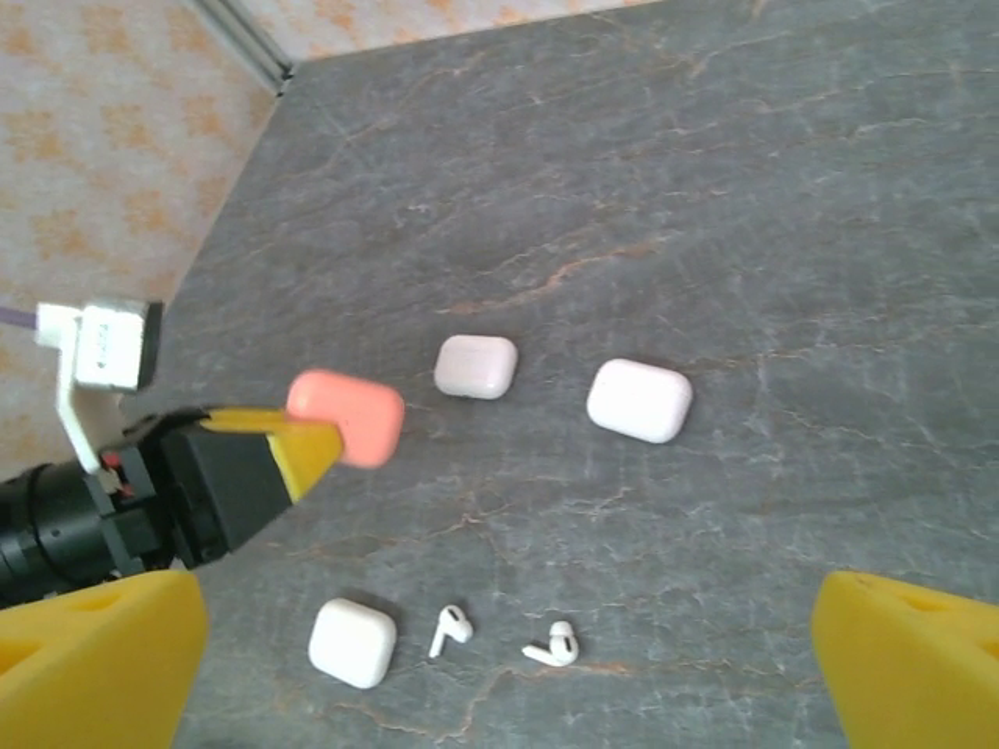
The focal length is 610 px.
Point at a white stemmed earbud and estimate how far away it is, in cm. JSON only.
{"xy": [564, 648], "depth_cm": 33.0}
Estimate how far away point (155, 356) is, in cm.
27.0
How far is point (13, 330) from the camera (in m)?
0.614
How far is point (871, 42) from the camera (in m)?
0.413
